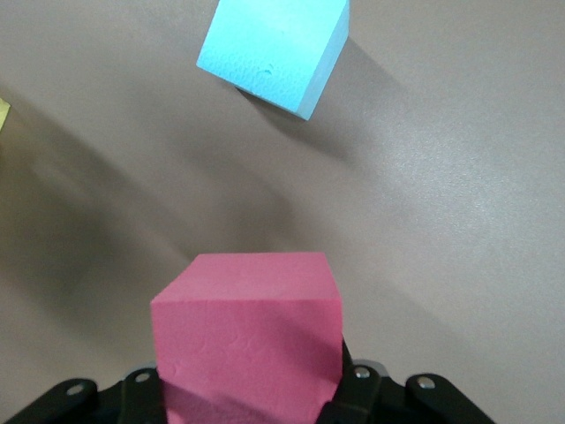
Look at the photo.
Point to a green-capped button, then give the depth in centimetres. The camera can't see the green-capped button from here.
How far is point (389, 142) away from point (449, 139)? about 3.7 centimetres
